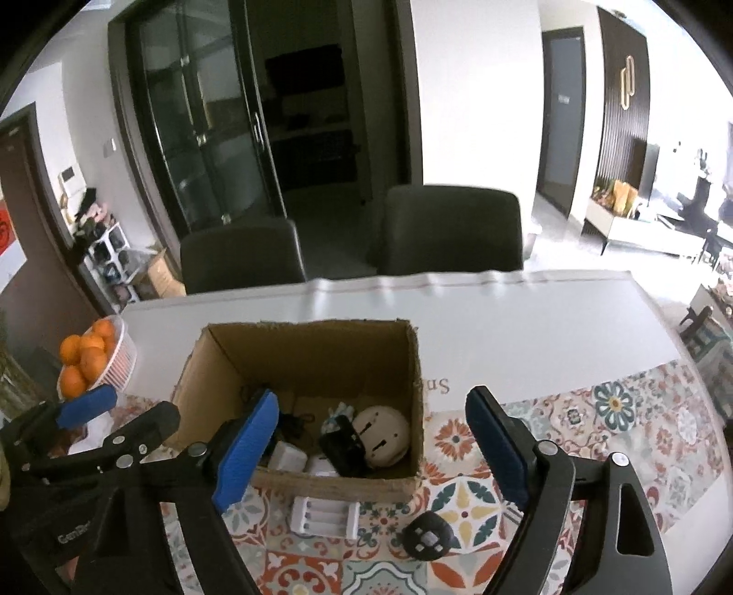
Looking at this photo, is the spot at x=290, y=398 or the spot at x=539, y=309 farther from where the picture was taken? spot at x=539, y=309
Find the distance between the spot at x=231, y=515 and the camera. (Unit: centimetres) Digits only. 26
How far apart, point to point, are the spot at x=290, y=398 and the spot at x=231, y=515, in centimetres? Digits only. 19
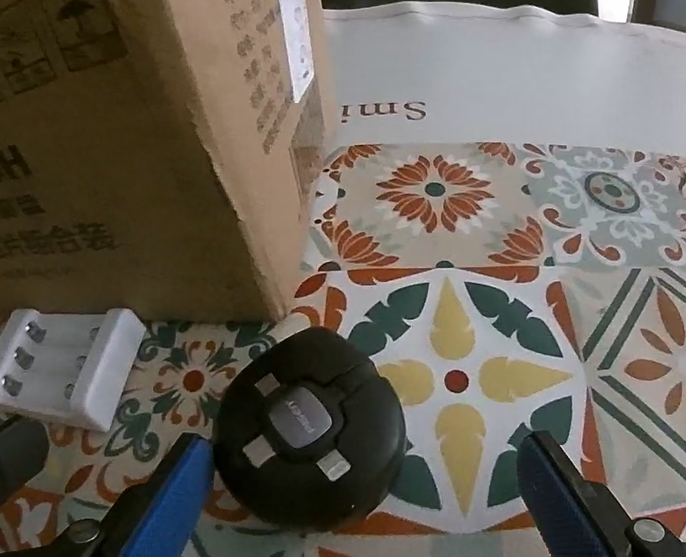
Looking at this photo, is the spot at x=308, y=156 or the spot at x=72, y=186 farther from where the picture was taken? spot at x=308, y=156
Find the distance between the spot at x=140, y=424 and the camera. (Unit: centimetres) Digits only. 14
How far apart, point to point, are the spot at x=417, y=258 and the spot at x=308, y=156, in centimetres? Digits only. 6
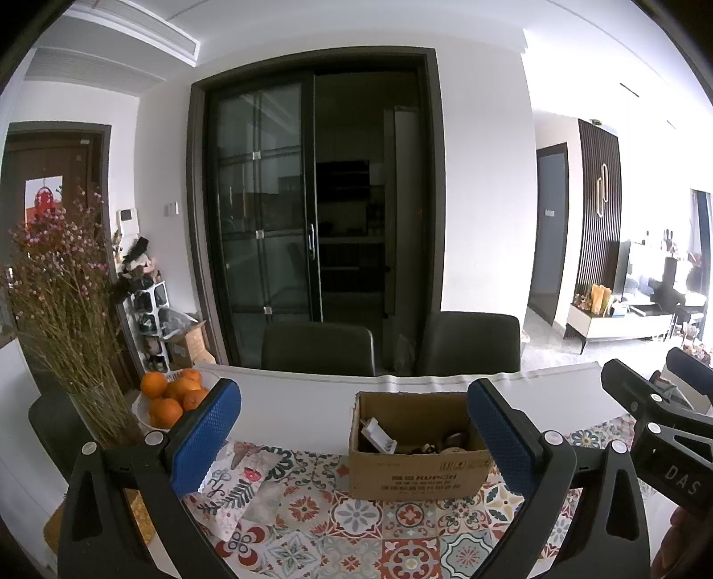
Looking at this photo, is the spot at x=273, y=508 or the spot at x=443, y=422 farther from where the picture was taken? spot at x=443, y=422
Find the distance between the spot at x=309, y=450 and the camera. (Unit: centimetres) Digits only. 52
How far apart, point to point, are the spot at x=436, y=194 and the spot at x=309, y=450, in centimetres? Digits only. 132
